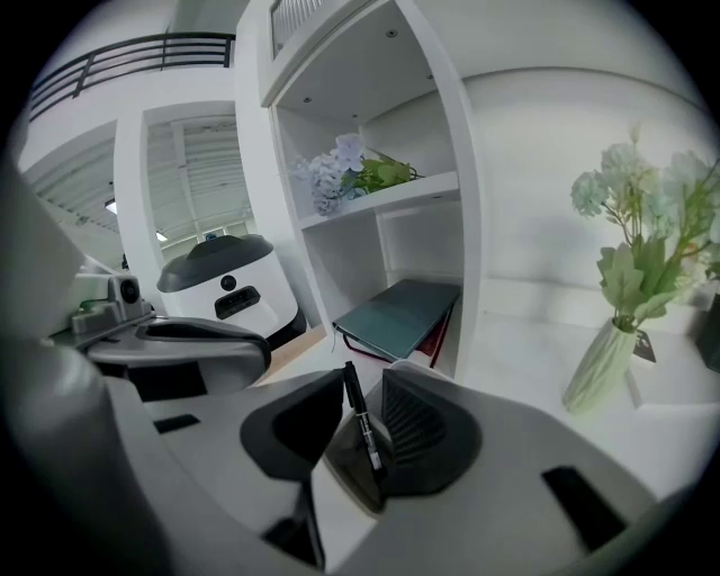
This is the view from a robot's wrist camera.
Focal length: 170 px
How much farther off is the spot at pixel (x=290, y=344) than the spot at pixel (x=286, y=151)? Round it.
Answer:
29cm.
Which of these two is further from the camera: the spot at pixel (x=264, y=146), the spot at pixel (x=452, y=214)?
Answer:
The spot at pixel (x=264, y=146).
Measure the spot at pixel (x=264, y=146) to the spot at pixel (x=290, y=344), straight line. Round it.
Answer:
104cm.
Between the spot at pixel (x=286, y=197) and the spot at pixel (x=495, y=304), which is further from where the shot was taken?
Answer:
The spot at pixel (x=495, y=304).
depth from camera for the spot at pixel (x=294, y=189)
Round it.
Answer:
26cm.
